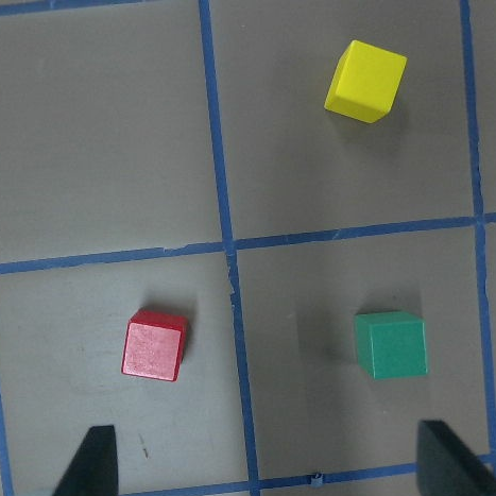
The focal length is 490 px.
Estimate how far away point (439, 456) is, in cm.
12.9
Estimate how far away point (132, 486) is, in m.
0.48
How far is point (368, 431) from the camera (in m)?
0.48
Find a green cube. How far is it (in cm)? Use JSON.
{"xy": [390, 337], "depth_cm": 42.8}
